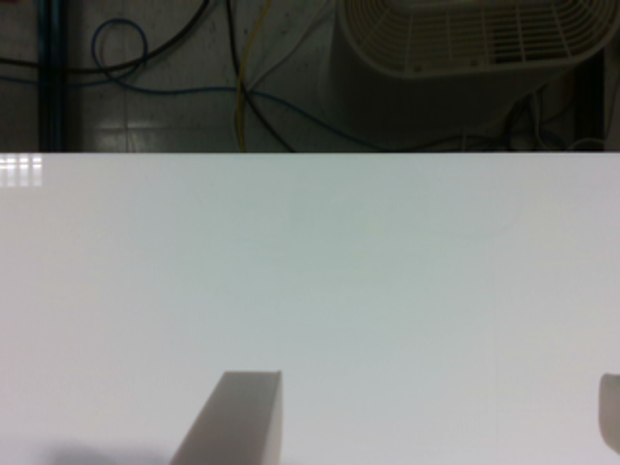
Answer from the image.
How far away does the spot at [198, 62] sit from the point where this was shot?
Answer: That's 131.8 centimeters.
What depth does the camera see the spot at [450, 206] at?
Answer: Approximately 33.4 centimeters.
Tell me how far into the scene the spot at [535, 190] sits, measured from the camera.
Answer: It's about 33.4 centimeters away.
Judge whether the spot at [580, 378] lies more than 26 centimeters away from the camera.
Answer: Yes
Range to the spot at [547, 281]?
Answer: Looks like 33.4 centimeters.
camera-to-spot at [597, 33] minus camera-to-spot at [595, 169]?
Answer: Just about 52.1 centimeters.
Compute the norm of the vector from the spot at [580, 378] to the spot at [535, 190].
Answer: It's about 10.8 centimeters.
